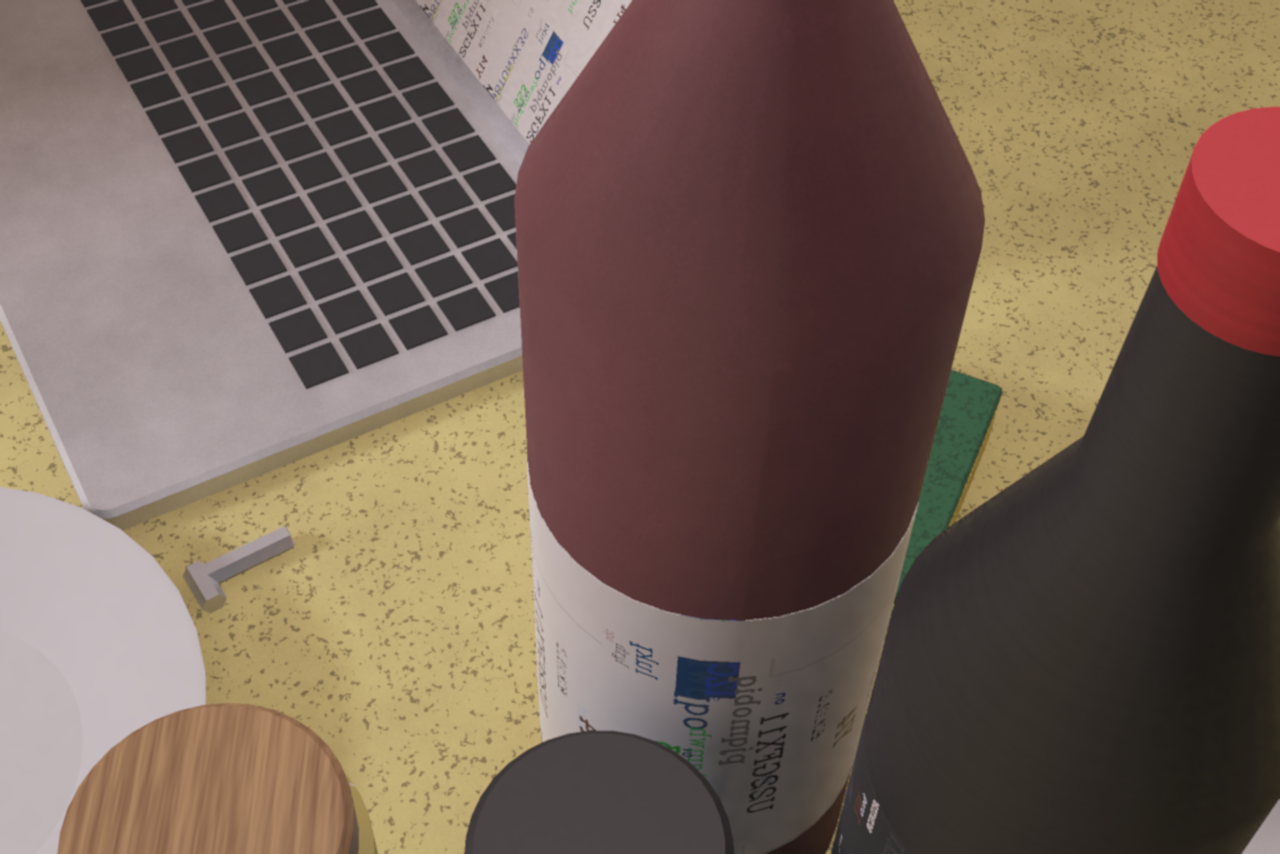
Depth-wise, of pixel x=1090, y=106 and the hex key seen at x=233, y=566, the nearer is the hex key seen at x=233, y=566.
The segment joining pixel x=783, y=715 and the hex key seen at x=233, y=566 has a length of 22.3 cm.
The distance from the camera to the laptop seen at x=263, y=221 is 61.9 cm.
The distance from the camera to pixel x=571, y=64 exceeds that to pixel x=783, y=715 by 24.5 cm.
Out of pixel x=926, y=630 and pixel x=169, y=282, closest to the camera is pixel x=926, y=630.
